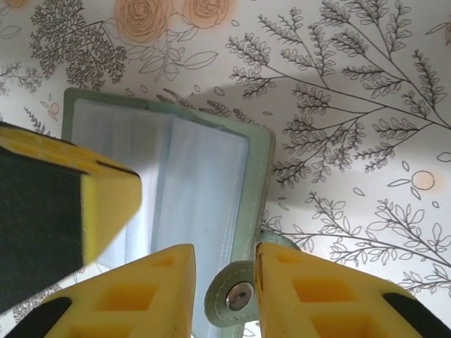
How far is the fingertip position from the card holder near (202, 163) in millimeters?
approximately 89 millimeters

